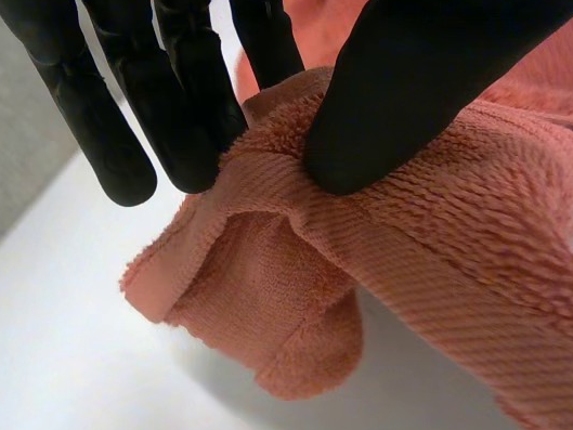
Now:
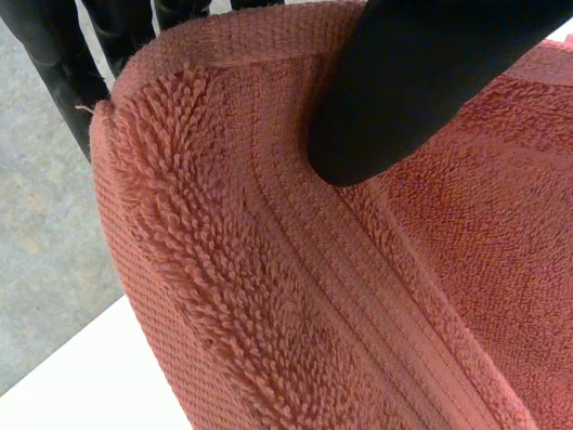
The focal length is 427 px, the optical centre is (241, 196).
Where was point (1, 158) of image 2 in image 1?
out of view
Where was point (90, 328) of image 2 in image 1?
out of view
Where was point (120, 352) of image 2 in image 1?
out of view
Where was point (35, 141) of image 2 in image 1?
out of view
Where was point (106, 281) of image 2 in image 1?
out of view
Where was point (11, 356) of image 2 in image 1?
out of view
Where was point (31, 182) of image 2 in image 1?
out of view
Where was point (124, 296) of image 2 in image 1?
out of view
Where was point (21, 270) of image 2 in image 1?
out of view
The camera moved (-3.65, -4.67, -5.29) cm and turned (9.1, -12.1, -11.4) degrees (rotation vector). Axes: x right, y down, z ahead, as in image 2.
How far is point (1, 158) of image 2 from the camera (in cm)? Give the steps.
Same point in image 1: out of view, so can't triangulate
Depth ≈ 56.8 cm
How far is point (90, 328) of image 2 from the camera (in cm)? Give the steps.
Same point in image 1: out of view, so can't triangulate
Depth ≈ 62.3 cm
